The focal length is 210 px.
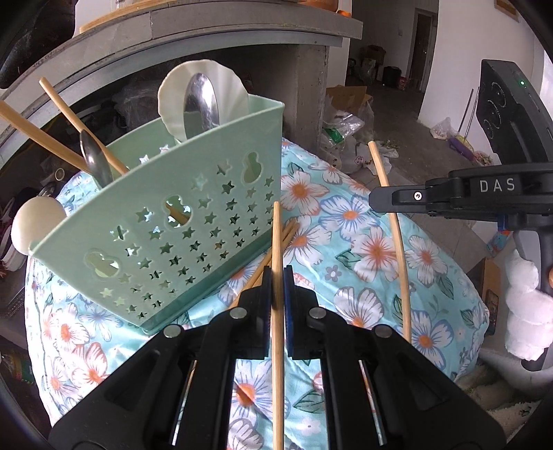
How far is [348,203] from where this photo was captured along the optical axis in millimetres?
255

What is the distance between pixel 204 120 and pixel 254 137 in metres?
0.04

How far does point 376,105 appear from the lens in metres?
2.16

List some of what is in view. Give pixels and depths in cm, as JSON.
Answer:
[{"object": "green utensil holder", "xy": [166, 221], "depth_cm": 11.6}, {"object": "white scalloped spoon", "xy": [172, 93], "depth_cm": 11.5}, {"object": "bamboo chopstick", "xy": [277, 311], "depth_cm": 11.1}, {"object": "floral quilted cover", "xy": [363, 242], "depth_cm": 22.7}, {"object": "larger metal spoon", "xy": [200, 100], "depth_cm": 11.2}]

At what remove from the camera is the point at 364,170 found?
1149 mm

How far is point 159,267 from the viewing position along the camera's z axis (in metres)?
0.13

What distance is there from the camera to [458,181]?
2.88 inches

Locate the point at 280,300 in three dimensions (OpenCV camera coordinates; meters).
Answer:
(0.001, 0.045, 0.113)

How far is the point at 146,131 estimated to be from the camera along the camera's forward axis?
0.13 m

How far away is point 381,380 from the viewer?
0.154 feet

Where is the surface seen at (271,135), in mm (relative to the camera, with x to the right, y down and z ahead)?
(-5, -59, 140)

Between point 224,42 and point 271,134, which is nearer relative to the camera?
point 271,134

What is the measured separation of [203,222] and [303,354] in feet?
0.36

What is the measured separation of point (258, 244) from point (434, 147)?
84.56 inches

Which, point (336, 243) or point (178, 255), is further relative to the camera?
point (336, 243)

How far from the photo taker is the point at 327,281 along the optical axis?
19.9 cm

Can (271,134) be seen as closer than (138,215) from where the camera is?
No

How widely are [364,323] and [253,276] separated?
11.5 centimetres
